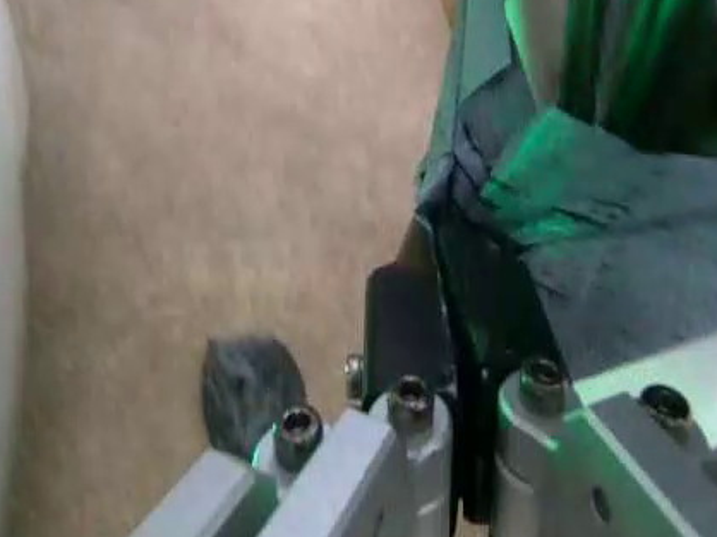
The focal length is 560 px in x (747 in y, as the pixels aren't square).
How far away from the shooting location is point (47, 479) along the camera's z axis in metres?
0.307

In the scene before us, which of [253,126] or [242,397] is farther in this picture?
[253,126]

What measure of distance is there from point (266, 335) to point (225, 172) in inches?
4.08

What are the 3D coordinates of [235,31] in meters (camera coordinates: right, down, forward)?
(-0.104, -0.152, 0.473)

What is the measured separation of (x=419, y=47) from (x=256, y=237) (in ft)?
0.767

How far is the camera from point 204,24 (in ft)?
1.535

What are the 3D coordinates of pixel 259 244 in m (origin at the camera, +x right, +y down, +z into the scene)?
(-0.070, -0.013, 0.398)

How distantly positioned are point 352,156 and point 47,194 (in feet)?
0.720

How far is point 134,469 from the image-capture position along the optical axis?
319 mm

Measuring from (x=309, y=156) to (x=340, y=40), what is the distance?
0.112 metres

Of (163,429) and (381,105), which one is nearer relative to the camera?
(163,429)

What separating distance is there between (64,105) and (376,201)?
0.772 feet

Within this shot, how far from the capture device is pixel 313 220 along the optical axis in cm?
41.8

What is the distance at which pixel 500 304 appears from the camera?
0.107 meters

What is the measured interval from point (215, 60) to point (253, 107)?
4.6 cm

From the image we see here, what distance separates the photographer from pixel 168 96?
0.429 meters

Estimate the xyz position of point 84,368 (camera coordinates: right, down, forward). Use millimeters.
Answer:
(-161, 44, 334)

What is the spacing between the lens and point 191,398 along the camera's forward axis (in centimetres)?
34.2

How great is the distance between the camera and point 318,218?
0.420 m

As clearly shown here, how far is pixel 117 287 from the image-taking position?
14.15 inches
